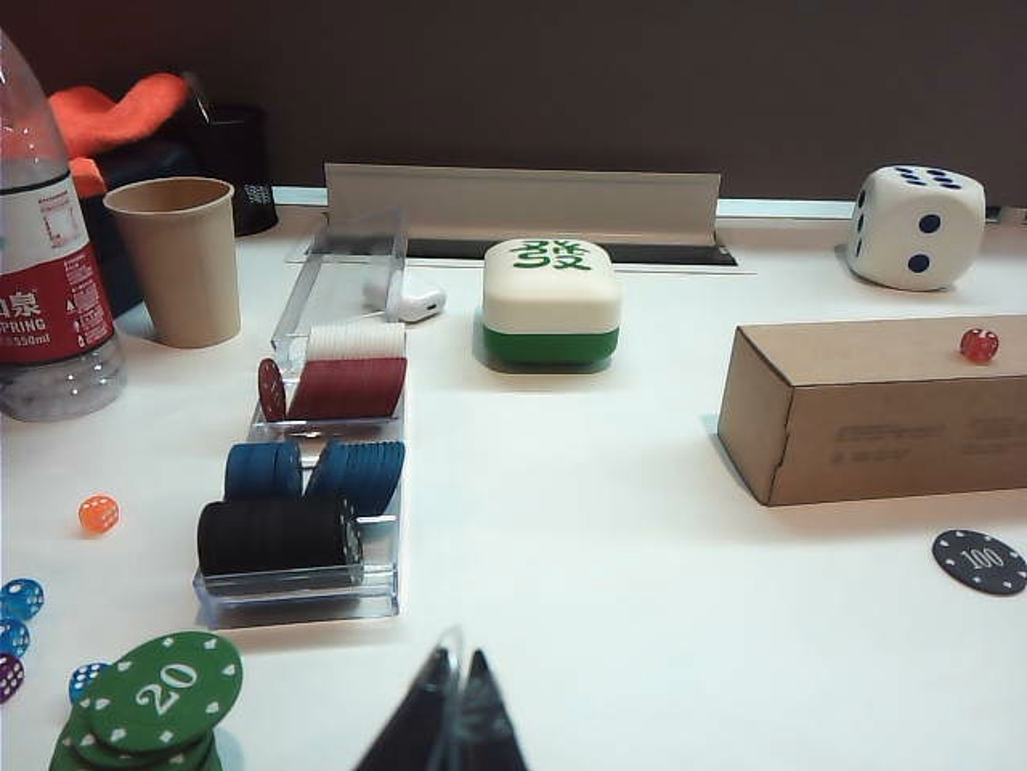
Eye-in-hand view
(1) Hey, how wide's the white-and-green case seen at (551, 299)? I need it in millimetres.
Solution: 84 millimetres, roughly.
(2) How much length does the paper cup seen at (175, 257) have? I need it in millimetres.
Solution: 110 millimetres, roughly.
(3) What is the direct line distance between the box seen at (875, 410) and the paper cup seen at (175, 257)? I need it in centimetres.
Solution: Somewhere around 39.5 centimetres.
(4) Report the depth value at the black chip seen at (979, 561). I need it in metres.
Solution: That's 0.323 metres.
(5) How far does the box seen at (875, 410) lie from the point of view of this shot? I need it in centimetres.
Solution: The depth is 33.5 centimetres.
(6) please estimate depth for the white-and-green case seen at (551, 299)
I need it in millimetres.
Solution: Looks like 435 millimetres.
